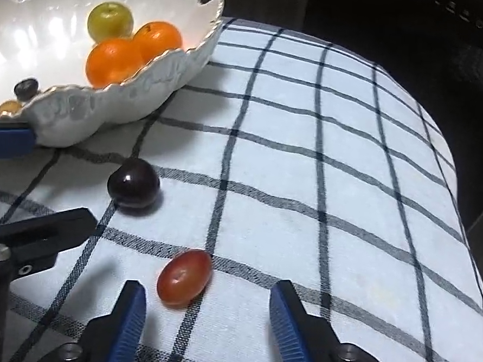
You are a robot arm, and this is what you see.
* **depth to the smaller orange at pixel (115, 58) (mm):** 222
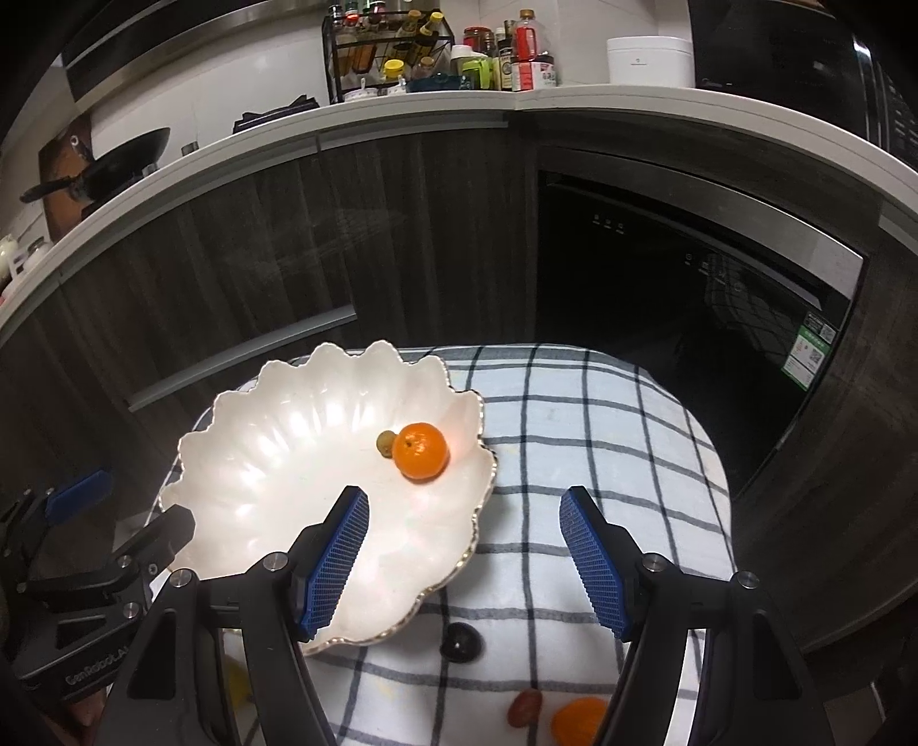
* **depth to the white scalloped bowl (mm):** 321
